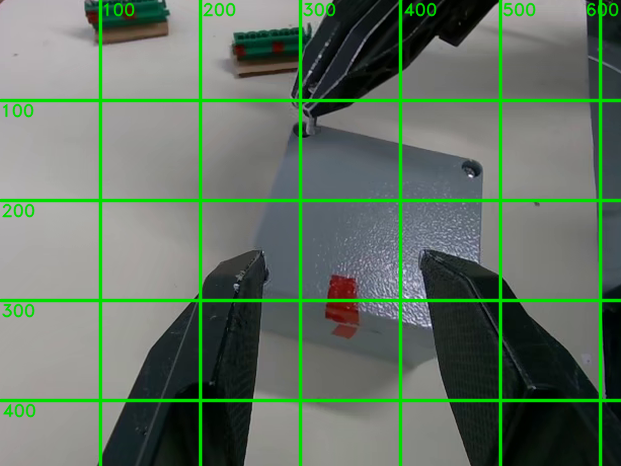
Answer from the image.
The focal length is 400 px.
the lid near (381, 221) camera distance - 13.6 centimeters
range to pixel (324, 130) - 15.2 centimeters
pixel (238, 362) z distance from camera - 6.9 centimeters
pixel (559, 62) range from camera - 27.3 centimeters
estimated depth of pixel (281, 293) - 12.1 centimeters
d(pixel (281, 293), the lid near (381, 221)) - 4.2 centimeters
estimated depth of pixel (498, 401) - 6.1 centimeters
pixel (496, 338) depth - 6.2 centimeters
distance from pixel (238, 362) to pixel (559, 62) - 30.9 centimeters
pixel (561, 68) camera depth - 27.1 centimeters
